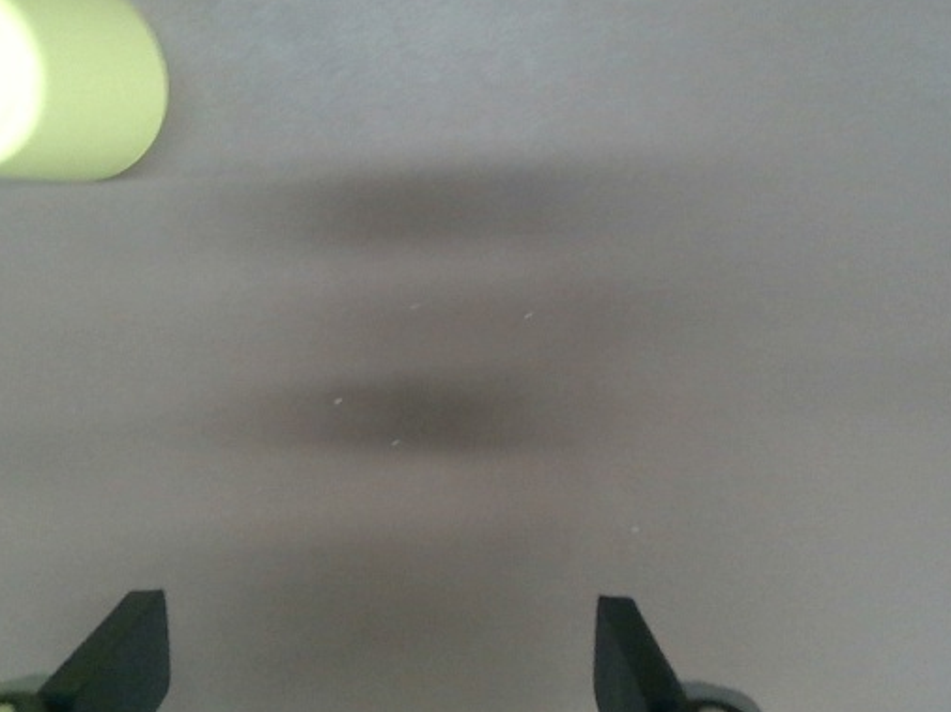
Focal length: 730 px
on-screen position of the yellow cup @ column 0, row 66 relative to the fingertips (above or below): above
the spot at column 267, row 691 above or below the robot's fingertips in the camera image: below
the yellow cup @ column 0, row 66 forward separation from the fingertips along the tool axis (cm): 5.1
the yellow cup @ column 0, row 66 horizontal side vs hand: left
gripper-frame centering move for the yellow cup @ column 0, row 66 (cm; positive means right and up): (-10.9, 13.2)
